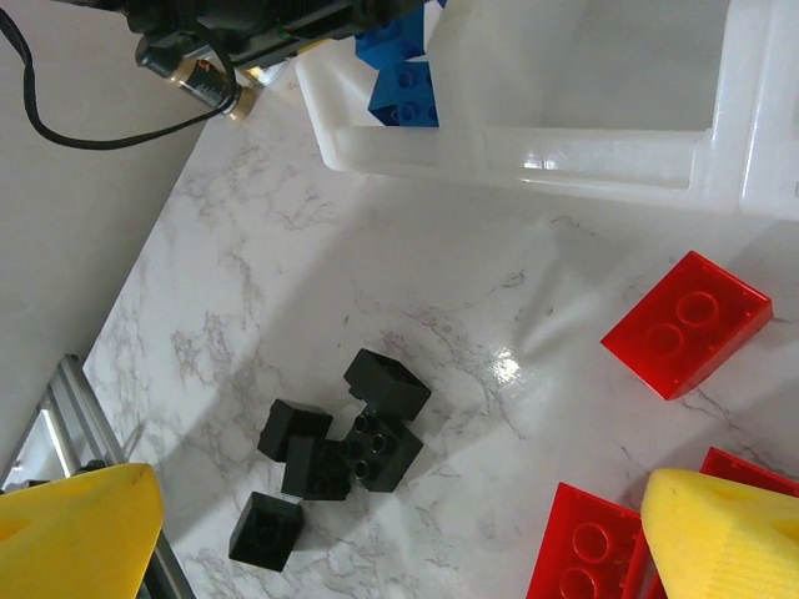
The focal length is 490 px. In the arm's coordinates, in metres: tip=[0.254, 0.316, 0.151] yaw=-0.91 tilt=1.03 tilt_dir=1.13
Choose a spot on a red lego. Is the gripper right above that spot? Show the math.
Red lego: pixel (700, 312)
Going straight down, the gripper lands at: (596, 513)
Error right in the image ≈ 0.047 m
Error up in the image ≈ 0.066 m
Image right, in the arm's axes = (cos(yaw), sin(yaw)) = (cos(-0.91), sin(-0.91)) = (0.614, -0.790)
Image up, in the arm's axes = (-sin(yaw), cos(yaw)) = (0.790, 0.614)
Move = error right × image right + error up × image up = 0.047 × (0.614, -0.790) + 0.066 × (0.790, 0.614) = (0.081, 0.003) m
New position = tip + move = (0.254, 0.316) + (0.081, 0.003) = (0.335, 0.319) m
Length of the move = √(0.081² + 0.003²) = 0.081 m
Lined up (within 0.02 m)? 0.081 ≥ 0.02, so no
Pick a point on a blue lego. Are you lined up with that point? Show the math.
Blue lego: pixel (395, 43)
Going straight down, the gripper lands at: (596, 513)
Error right in the image ≈ -0.049 m
Error up in the image ≈ 0.227 m
Image right, in the arm's axes = (cos(yaw), sin(yaw)) = (cos(-0.91), sin(-0.91)) = (0.614, -0.790)
Image up, in the arm's axes = (-sin(yaw), cos(yaw)) = (0.790, 0.614)
Move = error right × image right + error up × image up = -0.049 × (0.614, -0.790) + 0.227 × (0.790, 0.614) = (0.149, 0.178) m
New position = tip + move = (0.254, 0.316) + (0.149, 0.178) = (0.403, 0.494) m
Length of the move = √(0.149² + 0.178²) = 0.232 m
Lined up (within 0.02 m)? 0.232 ≥ 0.02, so no
